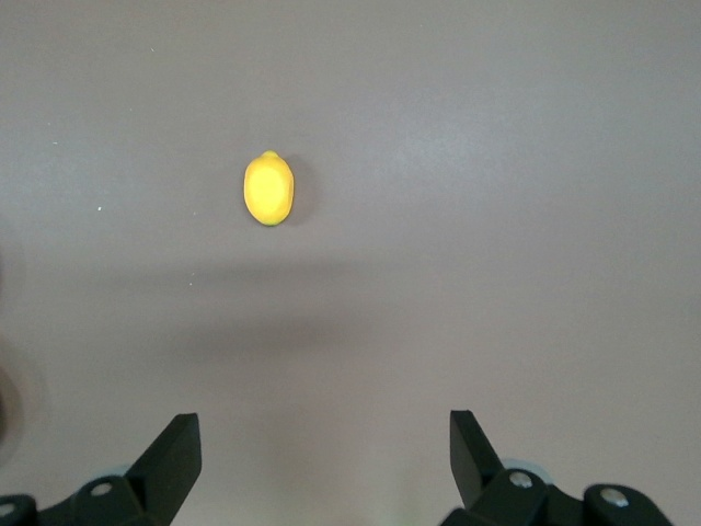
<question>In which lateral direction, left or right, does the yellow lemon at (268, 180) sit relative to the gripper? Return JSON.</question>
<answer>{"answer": "left"}</answer>
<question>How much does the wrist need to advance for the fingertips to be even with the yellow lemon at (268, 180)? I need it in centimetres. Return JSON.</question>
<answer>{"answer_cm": 36.8}</answer>
